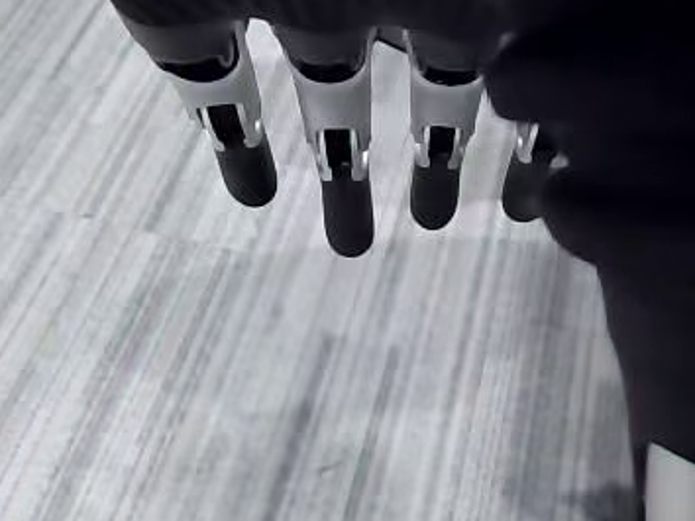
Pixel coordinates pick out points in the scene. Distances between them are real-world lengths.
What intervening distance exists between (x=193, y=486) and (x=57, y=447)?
0.132 m

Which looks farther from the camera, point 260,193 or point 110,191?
point 110,191

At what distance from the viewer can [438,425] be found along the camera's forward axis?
532mm

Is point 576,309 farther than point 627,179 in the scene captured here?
Yes

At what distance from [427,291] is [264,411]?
7.59 inches

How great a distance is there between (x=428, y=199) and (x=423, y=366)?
0.408 m

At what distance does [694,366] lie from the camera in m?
0.071

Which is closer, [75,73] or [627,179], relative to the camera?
[627,179]

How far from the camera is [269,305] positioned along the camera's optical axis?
0.625 metres

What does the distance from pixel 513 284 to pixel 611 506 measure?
9.04 inches

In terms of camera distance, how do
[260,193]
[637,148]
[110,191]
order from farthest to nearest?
[110,191] → [260,193] → [637,148]

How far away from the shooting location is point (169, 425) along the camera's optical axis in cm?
58.2

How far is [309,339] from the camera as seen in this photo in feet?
1.964

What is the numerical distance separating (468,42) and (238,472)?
1.733 ft

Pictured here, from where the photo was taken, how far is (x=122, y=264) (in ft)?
2.235

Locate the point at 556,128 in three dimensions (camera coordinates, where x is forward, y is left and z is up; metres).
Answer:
(0.064, -0.023, 0.015)

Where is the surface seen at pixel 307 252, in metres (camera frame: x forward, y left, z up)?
(0.650, 0.040, 0.007)

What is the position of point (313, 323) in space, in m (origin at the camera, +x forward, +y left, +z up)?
(0.606, 0.032, -0.063)

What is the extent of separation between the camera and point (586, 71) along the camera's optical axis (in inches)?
2.26

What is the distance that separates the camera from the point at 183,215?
2.304 feet

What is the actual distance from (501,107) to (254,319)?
1.857 ft

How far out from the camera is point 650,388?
8.0 centimetres

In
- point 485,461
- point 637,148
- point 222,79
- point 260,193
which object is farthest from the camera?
point 485,461
